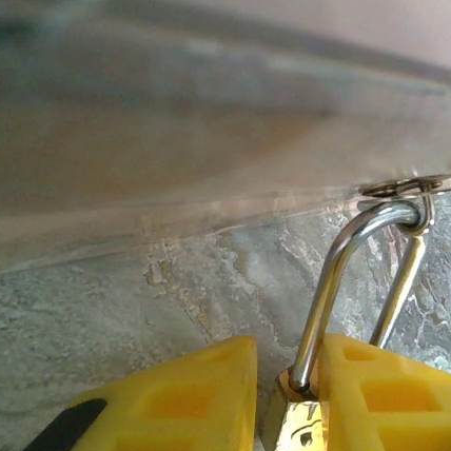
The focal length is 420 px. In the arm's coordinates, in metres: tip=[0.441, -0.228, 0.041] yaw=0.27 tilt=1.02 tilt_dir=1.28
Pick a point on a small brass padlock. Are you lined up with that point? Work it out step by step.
Small brass padlock: pixel (293, 422)
Spot straight below the gripper: (231, 357)
Offset right in the image ≈ 0.006 m
Offset up in the image ≈ -0.014 m
Image right, in the arm's axes = (cos(yaw), sin(yaw)) = (cos(0.27), sin(0.27)) = (0.964, 0.267)
Image up, in the arm's axes = (-sin(yaw), cos(yaw)) = (-0.267, 0.964)
Move = offset right × image right + offset up × image up = 0.006 × (0.964, 0.267) + (-0.014) × (-0.267, 0.964) = (0.010, -0.012) m
Target = tip + move = (0.441, -0.228) + (0.010, -0.012) = (0.451, -0.240) m
Distance to move = √(0.010² + (-0.012)²) = 0.016 m
Lined up (within 0.02 m)? 0.016 < 0.02, so yes
